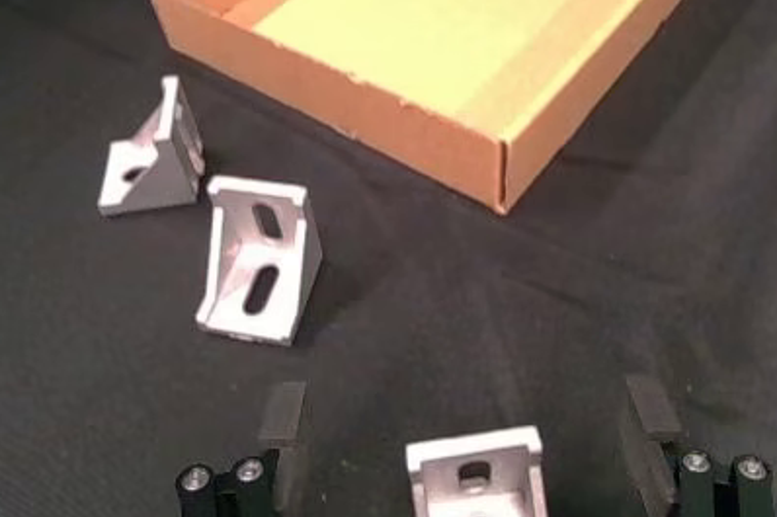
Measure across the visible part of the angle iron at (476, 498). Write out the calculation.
Actual span ≈ 3.4 cm
Edges: (414, 505), (542, 492)
Span in the image = √((542 - 414)² + (505 - 492)²) = 129 px
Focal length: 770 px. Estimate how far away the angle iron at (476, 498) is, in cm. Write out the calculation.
Depth = focal length · actual span / span in the image = 770 · 3.4 / 129 = 20.3 cm
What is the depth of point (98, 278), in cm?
29.5
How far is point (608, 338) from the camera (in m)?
0.266
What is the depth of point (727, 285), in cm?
27.7
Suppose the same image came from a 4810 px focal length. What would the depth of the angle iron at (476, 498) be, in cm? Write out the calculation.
Depth = focal length · actual span / span in the image = 4810 · 3.4 / 129 = 126.8 cm
